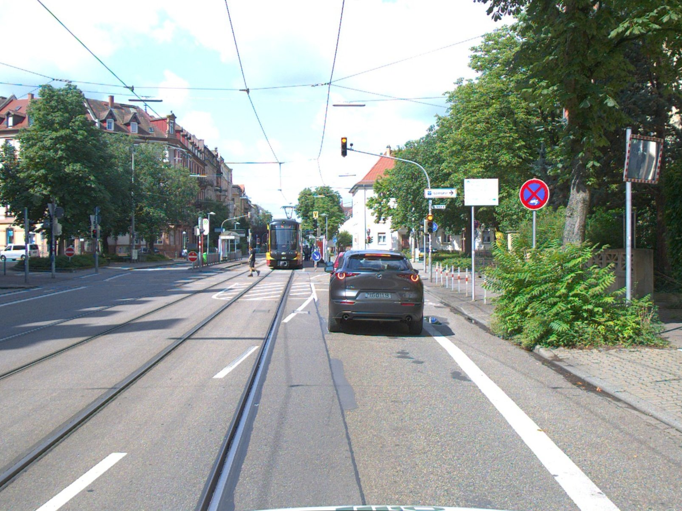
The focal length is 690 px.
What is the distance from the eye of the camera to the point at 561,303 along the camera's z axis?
1135cm

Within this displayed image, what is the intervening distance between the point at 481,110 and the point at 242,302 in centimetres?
2253

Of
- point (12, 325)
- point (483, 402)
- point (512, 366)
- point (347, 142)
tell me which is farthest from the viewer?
point (347, 142)

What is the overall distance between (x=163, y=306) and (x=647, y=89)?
13821mm

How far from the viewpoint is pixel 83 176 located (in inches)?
2008

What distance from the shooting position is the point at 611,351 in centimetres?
1066

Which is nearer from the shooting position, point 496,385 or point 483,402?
point 483,402

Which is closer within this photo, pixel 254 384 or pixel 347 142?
pixel 254 384

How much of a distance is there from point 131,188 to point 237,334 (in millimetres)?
53979

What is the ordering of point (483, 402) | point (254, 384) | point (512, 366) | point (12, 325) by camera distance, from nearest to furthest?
point (483, 402)
point (254, 384)
point (512, 366)
point (12, 325)

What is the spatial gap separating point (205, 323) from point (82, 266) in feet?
131

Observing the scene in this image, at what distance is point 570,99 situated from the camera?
11.8 m

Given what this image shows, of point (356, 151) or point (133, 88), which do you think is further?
point (356, 151)

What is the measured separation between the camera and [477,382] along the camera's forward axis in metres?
8.22

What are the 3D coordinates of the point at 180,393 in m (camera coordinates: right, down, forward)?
(-1.70, 1.39, 7.31)

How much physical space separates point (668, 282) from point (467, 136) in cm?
2363

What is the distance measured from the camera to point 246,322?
561 inches

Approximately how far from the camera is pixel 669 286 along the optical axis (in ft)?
55.8

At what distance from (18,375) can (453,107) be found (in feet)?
122

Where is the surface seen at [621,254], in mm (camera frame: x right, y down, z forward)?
(7363, -34, 17913)

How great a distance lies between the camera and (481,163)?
38.7 meters

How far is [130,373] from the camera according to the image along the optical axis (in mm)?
8553

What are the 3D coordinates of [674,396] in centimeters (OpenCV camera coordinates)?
(368, 148, 755)
